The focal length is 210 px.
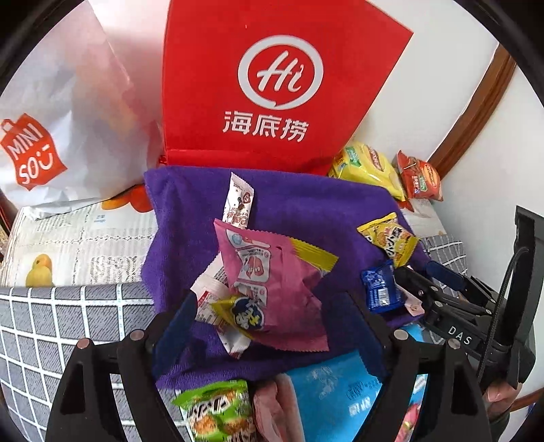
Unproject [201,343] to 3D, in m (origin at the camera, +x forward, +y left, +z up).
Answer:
(0.143, 0.053, -0.084)

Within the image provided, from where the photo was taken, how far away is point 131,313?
148 mm

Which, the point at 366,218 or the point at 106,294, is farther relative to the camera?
the point at 366,218

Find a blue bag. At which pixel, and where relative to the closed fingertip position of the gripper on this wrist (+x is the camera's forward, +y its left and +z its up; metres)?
(340, 398), offset (-0.020, -0.052, -0.082)

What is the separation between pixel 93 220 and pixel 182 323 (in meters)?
0.206

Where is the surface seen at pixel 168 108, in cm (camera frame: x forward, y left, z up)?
(16.2, 9.9, 12.7)

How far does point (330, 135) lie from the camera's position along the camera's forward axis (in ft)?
0.747

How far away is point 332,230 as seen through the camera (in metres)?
0.269

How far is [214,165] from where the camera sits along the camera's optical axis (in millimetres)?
235

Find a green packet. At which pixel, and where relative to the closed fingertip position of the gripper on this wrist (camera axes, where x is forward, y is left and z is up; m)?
[218, 411], offset (-0.027, 0.035, -0.087)

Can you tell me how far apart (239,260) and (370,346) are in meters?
0.093

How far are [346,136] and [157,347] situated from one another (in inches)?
10.92

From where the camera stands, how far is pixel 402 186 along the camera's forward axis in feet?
1.404

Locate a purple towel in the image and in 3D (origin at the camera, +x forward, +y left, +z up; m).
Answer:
(306,210), at (0.272, -0.050, 0.034)

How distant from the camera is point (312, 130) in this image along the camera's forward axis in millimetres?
219

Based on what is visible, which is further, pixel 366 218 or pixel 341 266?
pixel 366 218

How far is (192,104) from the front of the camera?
6.59 inches

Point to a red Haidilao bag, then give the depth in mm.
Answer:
(272,84), 166 mm

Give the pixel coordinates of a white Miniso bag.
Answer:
(51,135)

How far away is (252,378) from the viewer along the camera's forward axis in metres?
0.126

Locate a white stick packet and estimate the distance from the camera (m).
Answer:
(238, 200), 0.209 m

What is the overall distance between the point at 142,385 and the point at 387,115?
1.692 feet

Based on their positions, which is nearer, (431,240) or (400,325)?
(400,325)
